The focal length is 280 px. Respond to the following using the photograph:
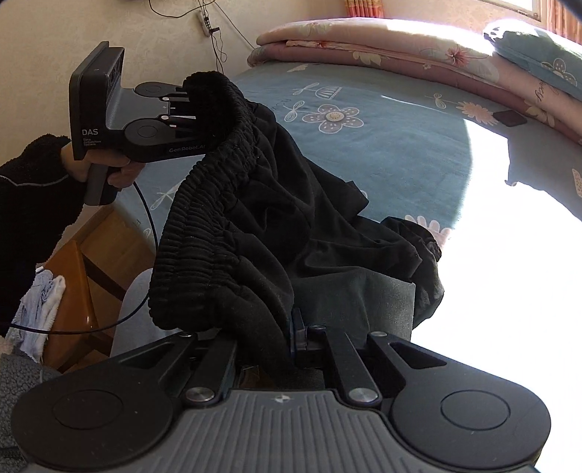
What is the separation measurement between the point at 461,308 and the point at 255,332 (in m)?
0.341

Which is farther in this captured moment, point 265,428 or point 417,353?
point 417,353

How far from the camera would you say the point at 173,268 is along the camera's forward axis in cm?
10.5

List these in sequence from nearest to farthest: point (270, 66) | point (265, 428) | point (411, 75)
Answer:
point (265, 428)
point (411, 75)
point (270, 66)

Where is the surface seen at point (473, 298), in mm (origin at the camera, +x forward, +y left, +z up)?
(325, -260, -83)

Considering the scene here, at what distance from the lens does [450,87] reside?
781 millimetres

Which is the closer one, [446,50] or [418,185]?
[418,185]

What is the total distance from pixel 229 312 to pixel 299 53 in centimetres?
135.7

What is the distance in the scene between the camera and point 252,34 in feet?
5.521

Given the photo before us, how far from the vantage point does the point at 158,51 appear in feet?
4.123

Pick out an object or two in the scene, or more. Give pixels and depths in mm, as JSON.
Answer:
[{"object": "blue flowered bed", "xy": [384, 152], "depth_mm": 563}]

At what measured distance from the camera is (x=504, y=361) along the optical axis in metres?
0.257

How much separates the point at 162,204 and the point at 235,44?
5.497ft

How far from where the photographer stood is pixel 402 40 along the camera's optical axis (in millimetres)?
788

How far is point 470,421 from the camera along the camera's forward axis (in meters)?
0.040

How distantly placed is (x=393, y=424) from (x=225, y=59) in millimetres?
2106

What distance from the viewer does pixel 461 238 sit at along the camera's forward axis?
0.392 m

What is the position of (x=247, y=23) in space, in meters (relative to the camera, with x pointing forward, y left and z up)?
(1.600, 0.305, 1.597)
